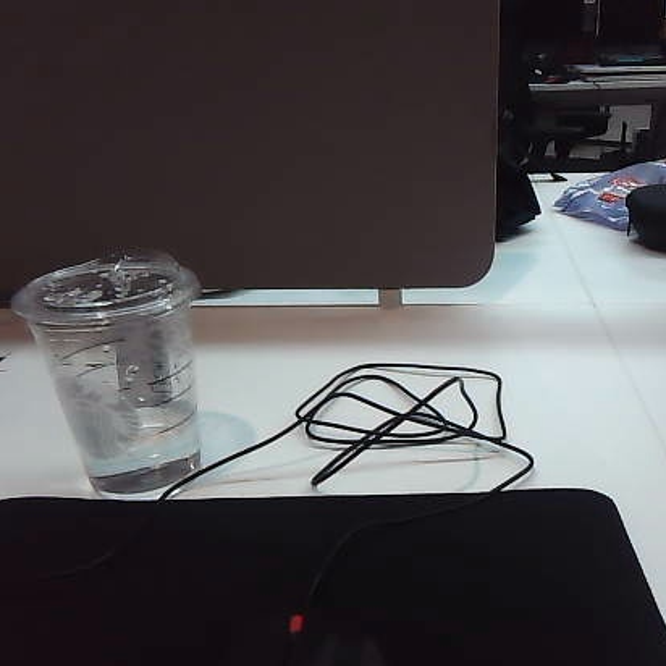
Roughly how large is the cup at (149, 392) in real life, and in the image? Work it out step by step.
True span ≈ 13.4 cm
Opposite edges: (90, 262), (185, 472)
Span in pixels = √((185 - 90)² + (472 - 262)²) = 230 px
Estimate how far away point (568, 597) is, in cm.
34.6
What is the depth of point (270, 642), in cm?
30.6
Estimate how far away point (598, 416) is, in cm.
51.9
